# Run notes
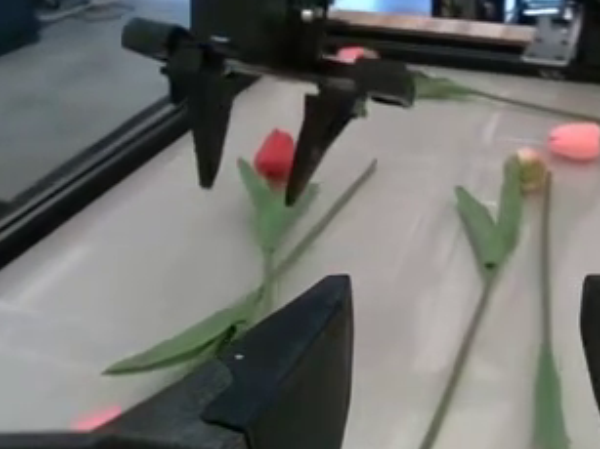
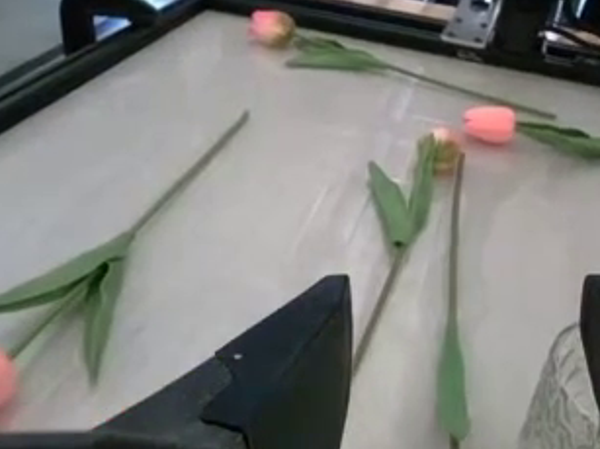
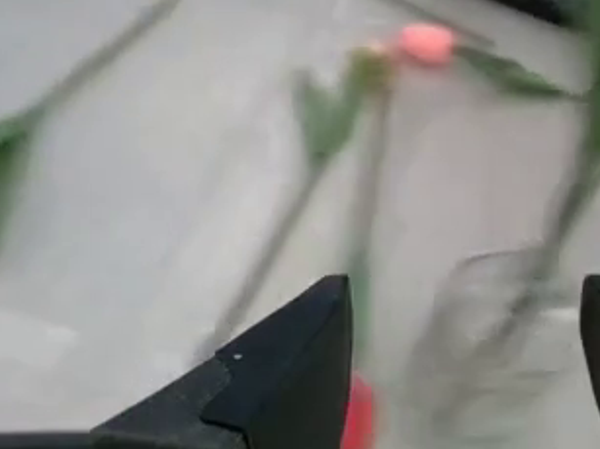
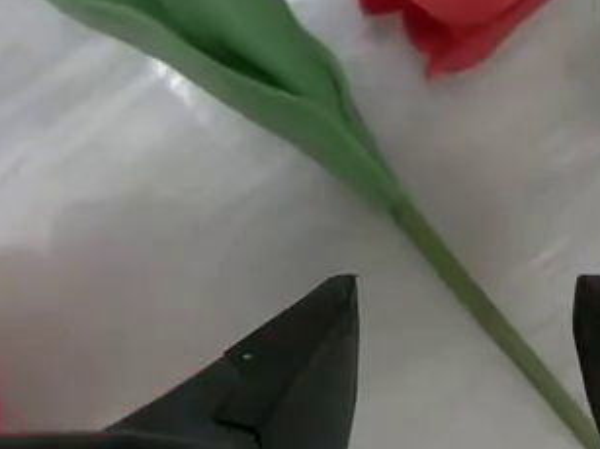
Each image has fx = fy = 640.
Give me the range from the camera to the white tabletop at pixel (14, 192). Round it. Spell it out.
Four inches
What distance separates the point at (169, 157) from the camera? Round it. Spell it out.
Four inches
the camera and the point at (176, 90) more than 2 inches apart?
Yes
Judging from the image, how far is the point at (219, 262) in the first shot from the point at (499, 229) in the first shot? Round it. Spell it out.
Seven inches
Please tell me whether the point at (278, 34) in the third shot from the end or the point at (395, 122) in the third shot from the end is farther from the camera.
The point at (278, 34) in the third shot from the end
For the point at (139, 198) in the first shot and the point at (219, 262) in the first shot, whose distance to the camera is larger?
The point at (139, 198) in the first shot
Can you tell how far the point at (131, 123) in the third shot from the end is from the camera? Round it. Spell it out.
Twenty-one inches
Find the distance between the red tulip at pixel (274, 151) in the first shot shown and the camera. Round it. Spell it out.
Twenty inches
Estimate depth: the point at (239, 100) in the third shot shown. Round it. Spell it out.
Seventeen inches
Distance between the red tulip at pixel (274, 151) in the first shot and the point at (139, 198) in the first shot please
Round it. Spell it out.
Four inches
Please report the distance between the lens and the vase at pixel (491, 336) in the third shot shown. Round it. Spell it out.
Nine inches
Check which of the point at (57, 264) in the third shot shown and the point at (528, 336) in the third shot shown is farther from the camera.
The point at (57, 264) in the third shot shown
